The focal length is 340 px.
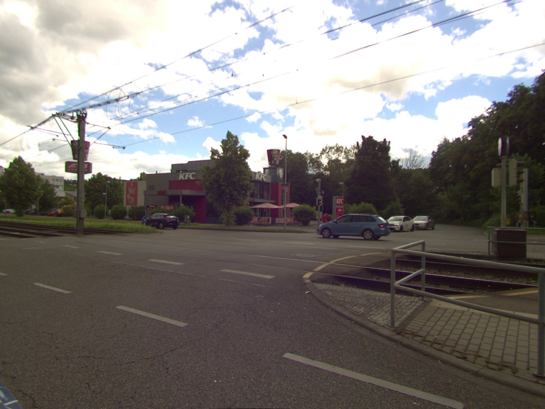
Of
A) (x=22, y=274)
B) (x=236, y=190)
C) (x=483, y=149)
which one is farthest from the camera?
(x=483, y=149)

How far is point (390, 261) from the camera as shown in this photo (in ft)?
32.7

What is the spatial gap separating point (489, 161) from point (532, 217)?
13575mm

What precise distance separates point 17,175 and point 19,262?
69291 millimetres

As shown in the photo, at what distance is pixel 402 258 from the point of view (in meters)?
10.7

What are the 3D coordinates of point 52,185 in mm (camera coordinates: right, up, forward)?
(-51204, 4342, 76395)

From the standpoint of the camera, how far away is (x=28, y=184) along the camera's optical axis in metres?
65.7

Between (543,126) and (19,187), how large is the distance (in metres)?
80.9

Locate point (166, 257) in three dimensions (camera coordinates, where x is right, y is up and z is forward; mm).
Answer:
(-3341, -1606, 10500)

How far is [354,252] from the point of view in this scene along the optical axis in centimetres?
1208

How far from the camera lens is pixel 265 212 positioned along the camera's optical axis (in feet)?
189

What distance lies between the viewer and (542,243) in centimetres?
1035

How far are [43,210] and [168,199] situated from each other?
41360 millimetres

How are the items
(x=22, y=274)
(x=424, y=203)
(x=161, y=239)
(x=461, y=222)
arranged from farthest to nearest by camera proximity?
(x=424, y=203) > (x=461, y=222) > (x=161, y=239) > (x=22, y=274)

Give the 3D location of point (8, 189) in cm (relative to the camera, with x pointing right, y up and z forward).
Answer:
(-5114, 281, 6299)

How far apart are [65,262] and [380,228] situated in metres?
15.0

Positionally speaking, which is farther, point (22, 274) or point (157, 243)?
point (157, 243)

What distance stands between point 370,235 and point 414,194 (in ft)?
177

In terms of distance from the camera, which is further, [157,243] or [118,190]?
[118,190]

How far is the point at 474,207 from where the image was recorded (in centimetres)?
4971

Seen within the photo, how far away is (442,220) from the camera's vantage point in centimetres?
5910

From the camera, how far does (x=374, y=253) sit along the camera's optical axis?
11.7m
